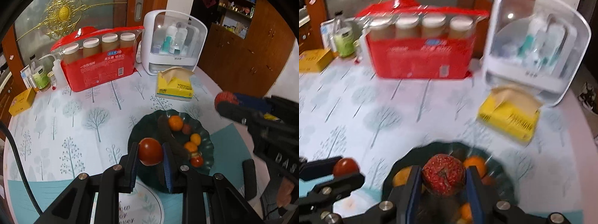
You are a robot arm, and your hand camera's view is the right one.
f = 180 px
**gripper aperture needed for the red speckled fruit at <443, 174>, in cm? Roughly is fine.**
3cm.

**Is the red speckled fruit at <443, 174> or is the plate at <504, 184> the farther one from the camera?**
The plate.

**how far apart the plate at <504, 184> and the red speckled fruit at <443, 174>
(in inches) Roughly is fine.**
10in.

